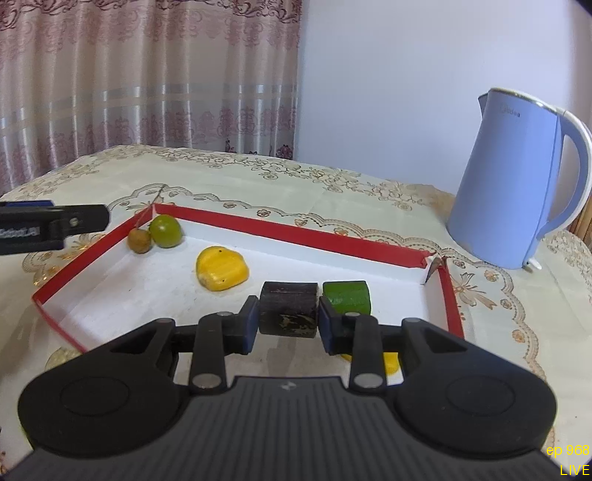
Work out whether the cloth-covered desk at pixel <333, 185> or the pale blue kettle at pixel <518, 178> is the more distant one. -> the cloth-covered desk
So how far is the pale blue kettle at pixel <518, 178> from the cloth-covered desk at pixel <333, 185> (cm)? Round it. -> around 31 cm
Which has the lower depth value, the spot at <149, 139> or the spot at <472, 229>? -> the spot at <472, 229>
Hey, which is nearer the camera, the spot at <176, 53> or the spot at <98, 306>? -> the spot at <98, 306>
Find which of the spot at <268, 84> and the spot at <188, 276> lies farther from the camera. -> the spot at <268, 84>
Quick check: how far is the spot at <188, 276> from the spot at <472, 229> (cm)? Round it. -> around 35 cm
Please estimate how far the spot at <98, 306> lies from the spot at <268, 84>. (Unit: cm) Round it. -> around 120 cm
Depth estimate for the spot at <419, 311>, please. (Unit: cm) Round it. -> around 22 cm
